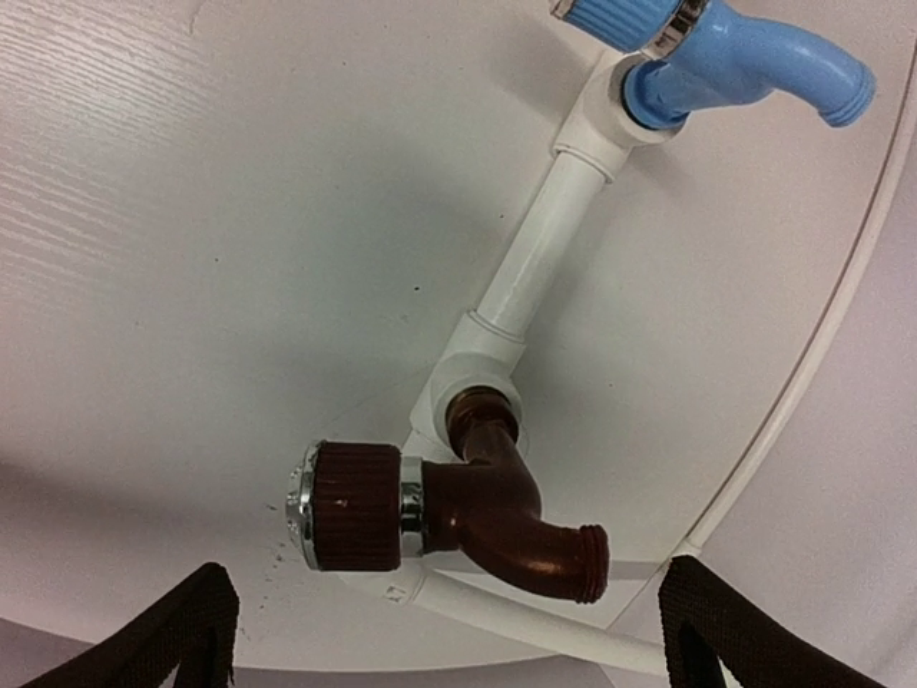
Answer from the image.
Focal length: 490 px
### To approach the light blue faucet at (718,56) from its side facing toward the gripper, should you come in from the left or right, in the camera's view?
left

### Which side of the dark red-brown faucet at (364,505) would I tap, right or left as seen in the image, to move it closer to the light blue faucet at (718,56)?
left

